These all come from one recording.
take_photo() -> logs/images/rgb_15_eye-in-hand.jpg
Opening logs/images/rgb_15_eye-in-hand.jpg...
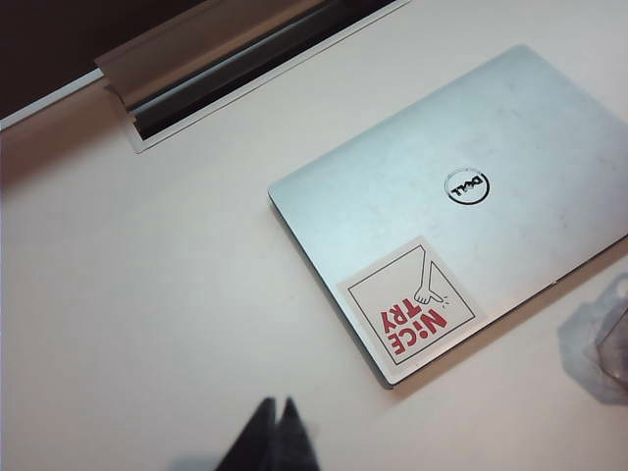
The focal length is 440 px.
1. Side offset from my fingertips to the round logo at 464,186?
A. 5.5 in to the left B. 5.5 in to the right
B. 5.5 in to the right
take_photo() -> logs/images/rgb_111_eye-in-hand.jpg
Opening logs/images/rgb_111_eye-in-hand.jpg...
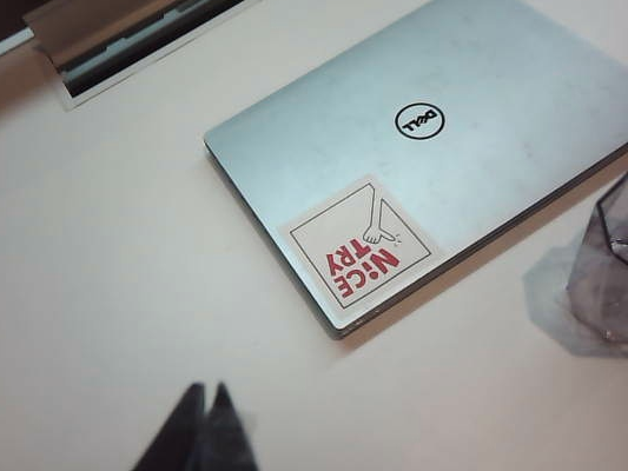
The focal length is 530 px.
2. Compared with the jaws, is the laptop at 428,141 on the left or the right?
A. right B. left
A. right
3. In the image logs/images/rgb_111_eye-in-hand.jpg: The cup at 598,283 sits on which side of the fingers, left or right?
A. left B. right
B. right
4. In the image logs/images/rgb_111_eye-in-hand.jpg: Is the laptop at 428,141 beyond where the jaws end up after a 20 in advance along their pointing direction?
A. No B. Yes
A. No
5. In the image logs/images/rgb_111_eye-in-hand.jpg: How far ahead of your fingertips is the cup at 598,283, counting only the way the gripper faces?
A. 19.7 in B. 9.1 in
B. 9.1 in
